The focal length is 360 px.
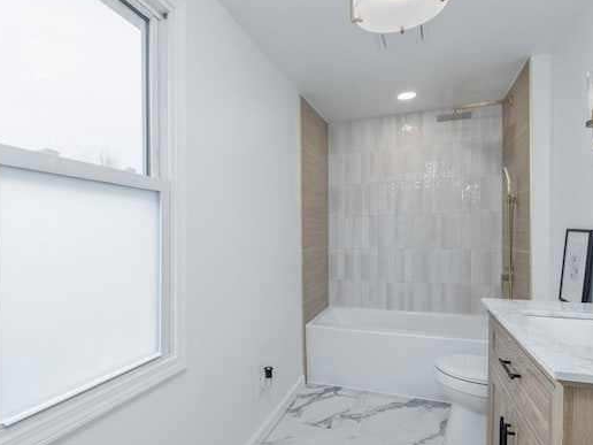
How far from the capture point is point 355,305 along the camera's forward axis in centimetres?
375

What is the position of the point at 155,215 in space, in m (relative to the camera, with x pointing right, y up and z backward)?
(-0.56, 0.03, -1.44)

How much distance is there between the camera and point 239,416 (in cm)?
197

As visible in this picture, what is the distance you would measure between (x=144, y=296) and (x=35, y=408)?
480mm

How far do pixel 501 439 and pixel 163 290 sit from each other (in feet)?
4.56

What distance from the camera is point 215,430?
1748mm

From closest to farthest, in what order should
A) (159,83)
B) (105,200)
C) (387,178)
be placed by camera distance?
(105,200) → (159,83) → (387,178)

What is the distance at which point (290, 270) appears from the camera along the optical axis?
275 cm

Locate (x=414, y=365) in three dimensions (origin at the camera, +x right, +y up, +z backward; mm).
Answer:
(897, -1085, -2795)

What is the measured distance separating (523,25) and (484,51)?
0.30 meters

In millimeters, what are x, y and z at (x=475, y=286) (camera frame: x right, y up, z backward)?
(1651, -593, -3372)

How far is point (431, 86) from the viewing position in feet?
9.34

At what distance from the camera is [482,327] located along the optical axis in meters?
3.26

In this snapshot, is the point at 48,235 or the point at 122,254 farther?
the point at 122,254

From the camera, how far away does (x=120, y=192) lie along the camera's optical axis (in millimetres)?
1271

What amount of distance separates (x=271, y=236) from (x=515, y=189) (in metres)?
1.91

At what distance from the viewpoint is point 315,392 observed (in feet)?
9.47

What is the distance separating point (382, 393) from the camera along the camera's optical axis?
2.86m

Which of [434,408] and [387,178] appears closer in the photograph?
[434,408]

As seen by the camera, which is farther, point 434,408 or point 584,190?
point 434,408

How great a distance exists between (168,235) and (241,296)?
0.68 metres

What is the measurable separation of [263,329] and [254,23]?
179 cm

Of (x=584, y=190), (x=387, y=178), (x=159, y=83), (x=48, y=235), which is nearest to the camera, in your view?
(x=48, y=235)
